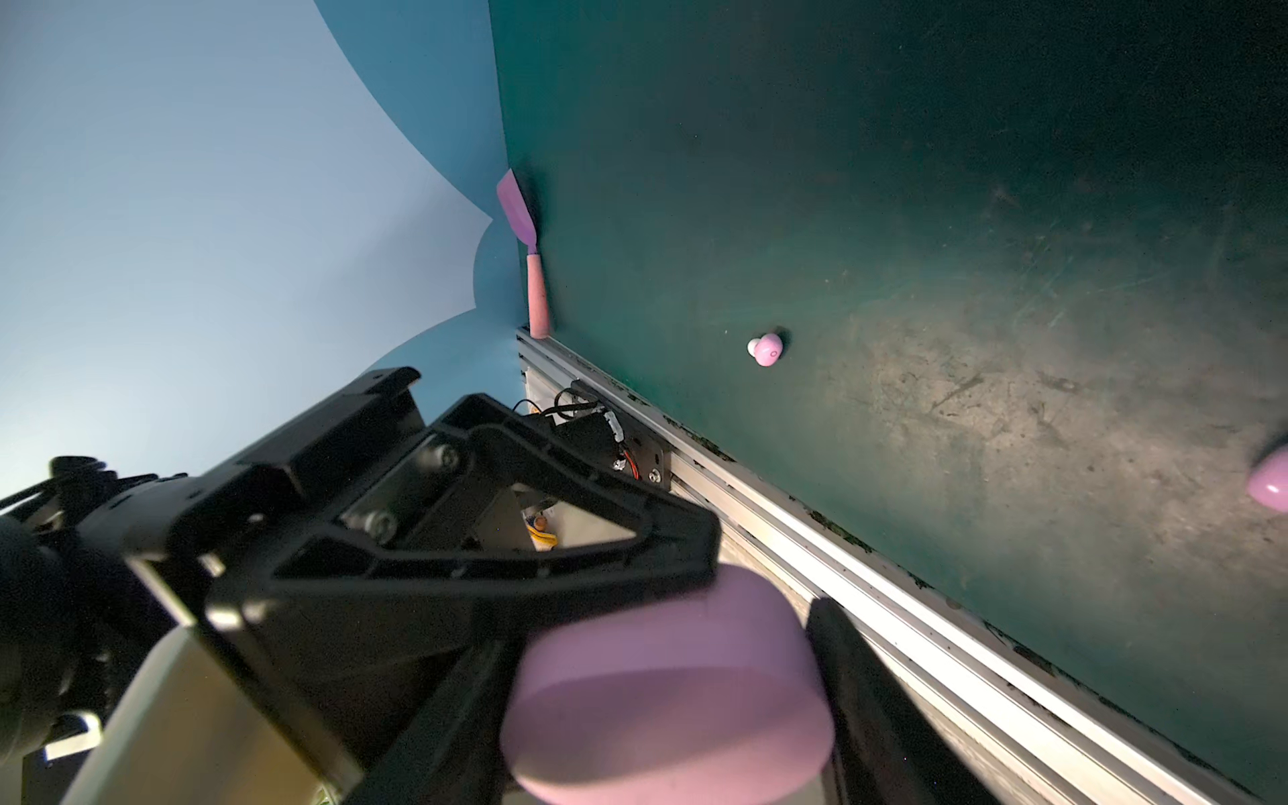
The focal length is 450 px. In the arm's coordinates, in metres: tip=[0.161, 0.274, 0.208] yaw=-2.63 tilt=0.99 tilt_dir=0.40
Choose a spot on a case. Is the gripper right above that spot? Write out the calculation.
Case: pixel (669, 695)
Where the gripper would land: (1018, 390)
Gap right in the picture ≈ 0.020 m, after correcting for the viewing angle (in raw pixels, the point is left of the landing spot)
Gap up in the picture ≈ 0.012 m, after correcting for the viewing angle (in raw pixels, the point is below the landing spot)
Picture right, in the arm's axes = (cos(yaw), sin(yaw)) = (cos(-2.63), sin(-2.63)) = (-0.872, -0.490)
Picture up, in the arm's axes = (-sin(yaw), cos(yaw)) = (0.490, -0.872)
Move = gap right · picture right + gap up · picture up = 0.020 · (-0.872, -0.490) + 0.012 · (0.490, -0.872) = (-0.012, -0.020) m
New position = tip + move = (0.161, 0.274) + (-0.012, -0.020) = (0.149, 0.254) m
Distance to move = √((-0.012)² + (-0.020)²) = 0.023 m
Lined up (within 0.02 m)? 0.023 ≥ 0.02, so no
